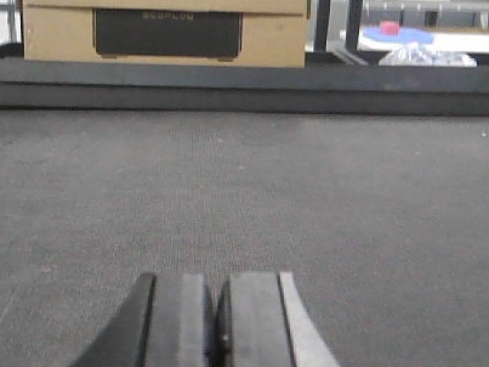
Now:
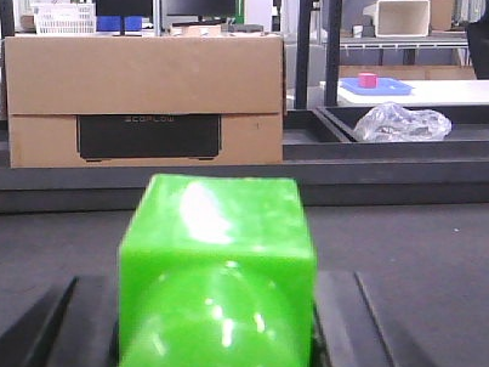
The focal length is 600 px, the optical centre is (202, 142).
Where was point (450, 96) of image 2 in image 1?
[474, 46]
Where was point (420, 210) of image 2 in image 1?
[446, 120]
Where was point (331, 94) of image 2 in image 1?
[353, 34]
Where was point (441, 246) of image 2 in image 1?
[468, 145]
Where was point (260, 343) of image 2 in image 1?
out of view
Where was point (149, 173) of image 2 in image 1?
[167, 70]
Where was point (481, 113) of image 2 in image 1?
out of view
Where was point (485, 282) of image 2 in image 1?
out of view
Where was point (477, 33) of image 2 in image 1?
out of view
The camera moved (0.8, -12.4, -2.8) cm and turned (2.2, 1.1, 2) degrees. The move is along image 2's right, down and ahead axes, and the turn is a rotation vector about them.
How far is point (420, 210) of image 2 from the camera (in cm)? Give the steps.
Same point in image 1: (446, 120)
Lens distortion: small
Corrected for the turn = (446, 120) rotated by (-2.2, -1.1, -2) degrees = (432, 135)
Disparity in y = 135 - 210 = -75 px
Pixels from centre = 135 - 142 = -7 px
Depth = (focal length · move down - pixels from centre · move ahead) / disparity = (600 · (-12.4) - (-7) · (-2.8)) / (-75) = (-7440 - 19.6) / (-75) = -7459.6 / (-75) = 99.5 cm
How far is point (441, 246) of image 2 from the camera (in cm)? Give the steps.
Same point in image 1: (468, 145)
Lens distortion: small
Corrected for the turn = (468, 145) rotated by (-2.2, -1.1, -2) degrees = (455, 159)
Disparity in y = 159 - 246 = -87 px
Pixels from centre = 159 - 142 = 17 px
Depth = (focal length · move down - pixels from centre · move ahead) / disparity = (600 · (-12.4) - 17 · (-2.8)) / (-87) = (-7440 - (-47.6)) / (-87) = -7392.4 / (-87) = 85.0 cm
